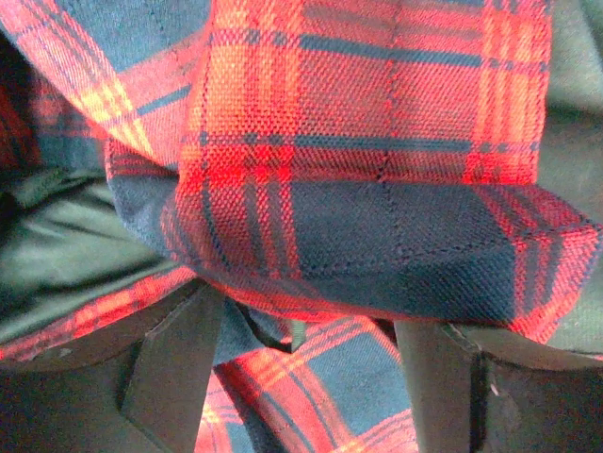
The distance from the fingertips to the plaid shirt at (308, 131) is 2.5 inches.
